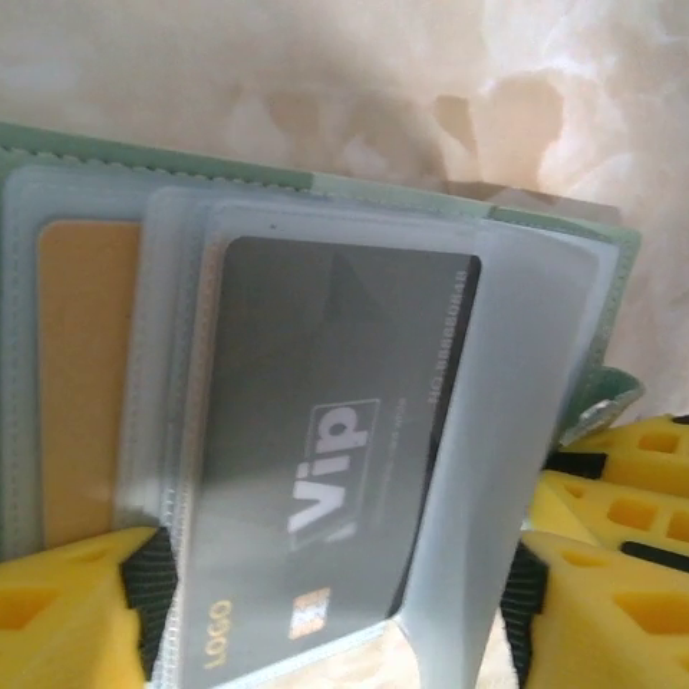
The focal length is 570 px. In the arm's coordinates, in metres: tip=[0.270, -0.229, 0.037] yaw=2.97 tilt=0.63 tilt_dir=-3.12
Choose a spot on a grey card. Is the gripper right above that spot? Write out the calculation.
Grey card: at (325, 461)
Spot straight below the gripper: (286, 510)
Error right in the picture ≈ 0.008 m
Error up in the picture ≈ 0.007 m
Picture right, in the arm's axes = (cos(yaw), sin(yaw)) = (cos(2.97), sin(2.97)) = (-0.985, 0.171)
Picture up, in the arm's axes = (-sin(yaw), cos(yaw)) = (-0.171, -0.985)
Move = error right × picture right + error up × picture up = 0.008 × (-0.985, 0.171) + 0.007 × (-0.171, -0.985) = (-0.009, -0.006) m
Goal = tip + move = (0.270, -0.229) + (-0.009, -0.006) = (0.261, -0.235) m
Length of the move = √((-0.009)² + (-0.006)²) = 0.011 m
Lined up (within 0.02 m)? 0.011 < 0.02, so yes
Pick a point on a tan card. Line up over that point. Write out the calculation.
Tan card: at (86, 388)
Spot straight below the gripper: (286, 510)
Error right in the picture ≈ -0.031 m
Error up in the picture ≈ 0.032 m
Picture right, in the arm's axes = (cos(yaw), sin(yaw)) = (cos(2.97), sin(2.97)) = (-0.985, 0.171)
Picture up, in the arm's axes = (-sin(yaw), cos(yaw)) = (-0.171, -0.985)
Move = error right × picture right + error up × picture up = -0.031 × (-0.985, 0.171) + 0.032 × (-0.171, -0.985) = (0.025, -0.037) m
Goal = tip + move = (0.270, -0.229) + (0.025, -0.037) = (0.295, -0.266) m
Length of the move = √(0.025² + (-0.037)²) = 0.045 m
Lined up before moving (within 0.02 m)? 0.045 ≥ 0.02, so no
